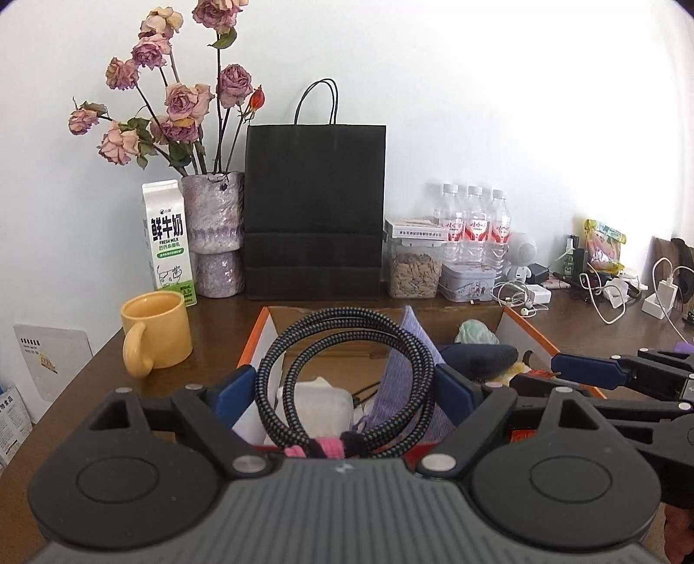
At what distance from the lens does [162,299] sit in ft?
1.355

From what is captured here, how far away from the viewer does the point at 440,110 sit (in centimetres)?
61.0

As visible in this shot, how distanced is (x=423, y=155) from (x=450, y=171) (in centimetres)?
7.3

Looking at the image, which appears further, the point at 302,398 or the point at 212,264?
the point at 212,264

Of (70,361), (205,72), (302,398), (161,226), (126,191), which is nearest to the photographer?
(302,398)

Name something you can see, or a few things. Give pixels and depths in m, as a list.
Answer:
- yellow mug [157, 329]: 0.349 m

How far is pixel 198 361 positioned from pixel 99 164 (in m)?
0.590

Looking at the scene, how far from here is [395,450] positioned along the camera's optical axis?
0.362ft

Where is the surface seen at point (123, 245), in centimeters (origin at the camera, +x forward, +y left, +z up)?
(64.7, 53.6, 10.6)

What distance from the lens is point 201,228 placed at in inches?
21.11

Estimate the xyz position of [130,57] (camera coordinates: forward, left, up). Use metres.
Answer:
(0.481, 0.501, 0.543)

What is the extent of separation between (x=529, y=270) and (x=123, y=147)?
2.901ft

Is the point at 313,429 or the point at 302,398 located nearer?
the point at 313,429

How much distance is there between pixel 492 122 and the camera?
62.3 centimetres

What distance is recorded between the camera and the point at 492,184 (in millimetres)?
674

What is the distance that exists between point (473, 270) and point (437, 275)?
0.077m

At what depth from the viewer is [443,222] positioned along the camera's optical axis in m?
0.650

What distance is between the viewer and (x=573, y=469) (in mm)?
46
